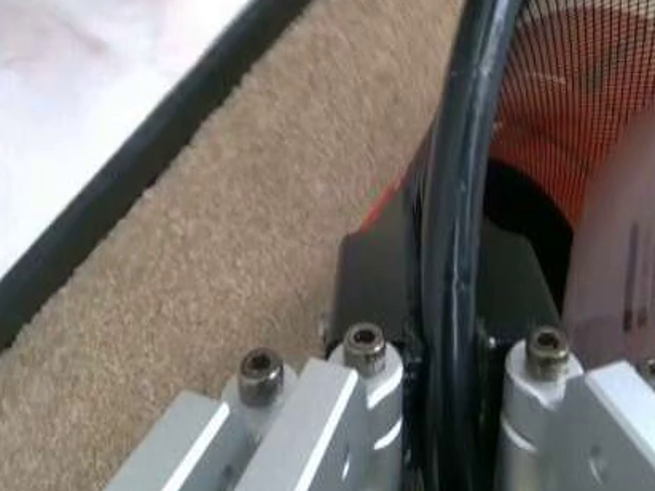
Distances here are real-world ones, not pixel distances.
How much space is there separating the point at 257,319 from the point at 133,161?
126mm

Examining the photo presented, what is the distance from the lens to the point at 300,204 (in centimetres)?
42.4

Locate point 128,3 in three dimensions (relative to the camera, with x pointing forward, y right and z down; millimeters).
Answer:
(299, -110, -101)

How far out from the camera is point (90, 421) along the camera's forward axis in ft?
1.371

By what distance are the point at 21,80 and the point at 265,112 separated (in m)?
0.184

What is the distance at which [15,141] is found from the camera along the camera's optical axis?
0.989 ft

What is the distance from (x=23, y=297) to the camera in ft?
1.312

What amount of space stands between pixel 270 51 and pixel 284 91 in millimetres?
27

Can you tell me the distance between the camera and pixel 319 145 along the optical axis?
1.402 ft

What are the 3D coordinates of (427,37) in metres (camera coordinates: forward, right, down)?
(0.428, 0.085, -0.131)

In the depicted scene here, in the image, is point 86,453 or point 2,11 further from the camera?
point 86,453

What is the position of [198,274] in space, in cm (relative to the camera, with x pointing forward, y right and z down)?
(42.2, -10.0, 1.7)

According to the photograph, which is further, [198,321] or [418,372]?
[198,321]

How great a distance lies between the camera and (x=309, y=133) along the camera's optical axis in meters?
0.429

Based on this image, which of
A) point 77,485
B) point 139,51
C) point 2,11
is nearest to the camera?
point 2,11

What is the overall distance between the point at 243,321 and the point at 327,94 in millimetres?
153

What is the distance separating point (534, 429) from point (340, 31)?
38.3 cm

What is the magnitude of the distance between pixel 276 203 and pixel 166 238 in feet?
0.289

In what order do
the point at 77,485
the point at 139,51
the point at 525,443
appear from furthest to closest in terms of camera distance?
1. the point at 77,485
2. the point at 139,51
3. the point at 525,443

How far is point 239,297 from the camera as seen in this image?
41.9 cm

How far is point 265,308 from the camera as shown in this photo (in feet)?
1.368

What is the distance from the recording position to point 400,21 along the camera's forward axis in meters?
0.431

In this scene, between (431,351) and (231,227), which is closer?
(431,351)
